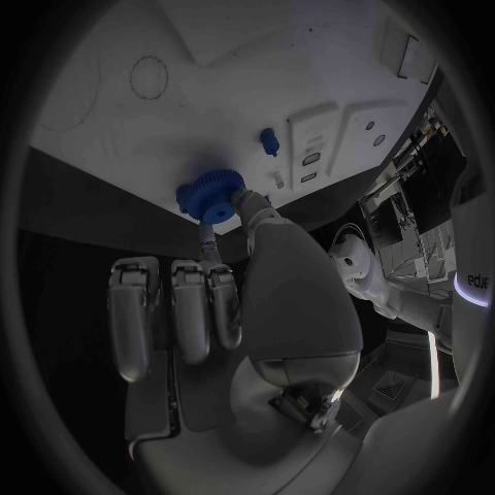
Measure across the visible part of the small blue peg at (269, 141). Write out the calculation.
True span ≈ 2.3 cm
Edge pixels: (264, 130), (275, 156)
Apparent span = √((275 − 264)² + (156 − 130)²) = 28 px
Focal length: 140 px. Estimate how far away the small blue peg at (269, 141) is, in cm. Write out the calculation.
Distance = focal length × true span ÷ apparent span = 140 × 2.3 ÷ 28 = 11.5 cm
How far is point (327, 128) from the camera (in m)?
0.107
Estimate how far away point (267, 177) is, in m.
0.174
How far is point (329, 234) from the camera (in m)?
1.206
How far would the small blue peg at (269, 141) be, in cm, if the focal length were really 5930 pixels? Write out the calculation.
Distance = focal length × true span ÷ apparent span = 5930 × 2.3 ÷ 28 = 487.1 cm
